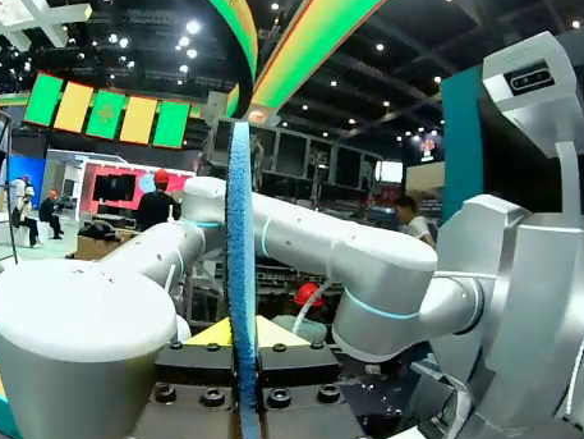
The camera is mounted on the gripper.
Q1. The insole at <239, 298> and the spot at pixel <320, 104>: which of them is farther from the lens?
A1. spot at pixel <320, 104>

